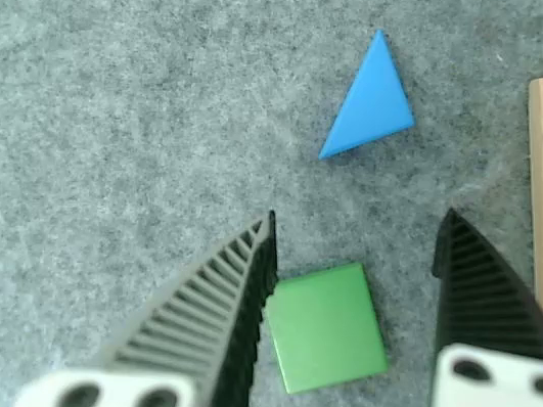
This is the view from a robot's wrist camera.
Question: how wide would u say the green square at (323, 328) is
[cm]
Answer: About 3.4cm

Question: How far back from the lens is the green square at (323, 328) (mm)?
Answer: About 153mm

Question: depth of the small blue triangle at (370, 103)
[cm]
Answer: About 15.2cm

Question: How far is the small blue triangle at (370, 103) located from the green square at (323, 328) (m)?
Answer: About 0.076m

